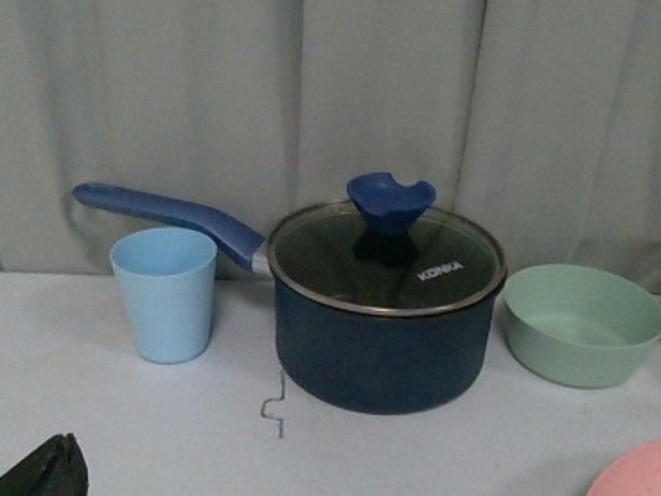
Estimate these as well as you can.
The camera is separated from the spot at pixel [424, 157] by 57 centimeters.
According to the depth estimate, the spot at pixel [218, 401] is 51 centimeters from the camera.
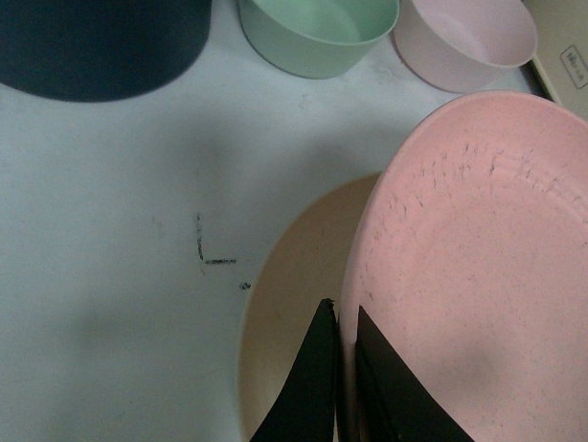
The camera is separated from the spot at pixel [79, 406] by 17 centimeters.
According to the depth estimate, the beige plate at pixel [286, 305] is 19 centimeters from the camera.
